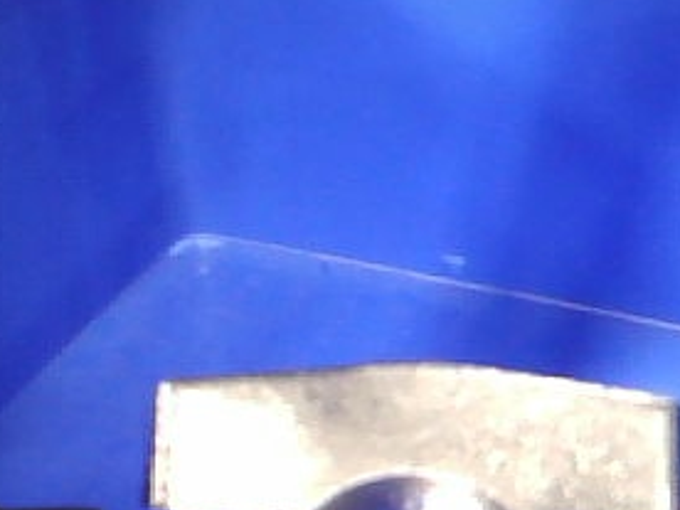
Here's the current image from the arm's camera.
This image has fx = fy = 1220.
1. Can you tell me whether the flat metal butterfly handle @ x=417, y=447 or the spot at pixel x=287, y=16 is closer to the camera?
The flat metal butterfly handle @ x=417, y=447.
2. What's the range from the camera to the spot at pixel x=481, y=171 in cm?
44 cm.
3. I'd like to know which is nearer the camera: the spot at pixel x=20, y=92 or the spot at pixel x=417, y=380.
The spot at pixel x=417, y=380.
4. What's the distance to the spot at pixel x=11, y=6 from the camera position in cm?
38 cm.
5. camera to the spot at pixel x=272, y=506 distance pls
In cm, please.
11 cm.
